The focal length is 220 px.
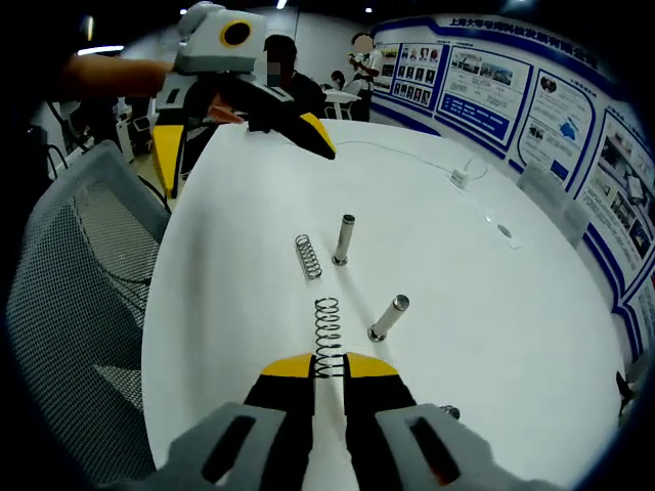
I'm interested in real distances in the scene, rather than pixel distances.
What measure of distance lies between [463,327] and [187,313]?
27.9cm

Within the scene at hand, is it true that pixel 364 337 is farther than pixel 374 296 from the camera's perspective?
No

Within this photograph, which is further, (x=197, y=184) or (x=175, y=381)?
(x=197, y=184)

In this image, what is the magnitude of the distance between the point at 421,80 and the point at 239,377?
3559 millimetres

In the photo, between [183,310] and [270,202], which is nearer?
[183,310]

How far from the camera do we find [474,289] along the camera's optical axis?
22.9 cm

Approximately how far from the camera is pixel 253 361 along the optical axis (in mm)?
149

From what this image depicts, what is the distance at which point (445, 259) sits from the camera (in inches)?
10.23

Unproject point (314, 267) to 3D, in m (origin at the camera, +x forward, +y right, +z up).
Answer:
(0.217, -0.017, -0.015)

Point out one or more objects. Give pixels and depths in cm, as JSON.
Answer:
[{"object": "bench", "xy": [225, 338], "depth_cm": 15.8}, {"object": "pin", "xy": [389, 317], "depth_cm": 14.8}]

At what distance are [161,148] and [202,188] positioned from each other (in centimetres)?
26.4

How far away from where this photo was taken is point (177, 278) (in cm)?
18.7

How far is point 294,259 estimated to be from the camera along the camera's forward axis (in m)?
0.23

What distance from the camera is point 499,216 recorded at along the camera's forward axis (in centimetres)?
39.2

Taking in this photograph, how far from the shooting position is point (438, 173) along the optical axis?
1.570 feet

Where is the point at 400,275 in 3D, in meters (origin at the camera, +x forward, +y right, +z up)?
(0.231, 0.077, -0.025)

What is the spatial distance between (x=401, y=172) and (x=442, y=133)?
2.59 m

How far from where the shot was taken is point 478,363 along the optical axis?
0.16 m
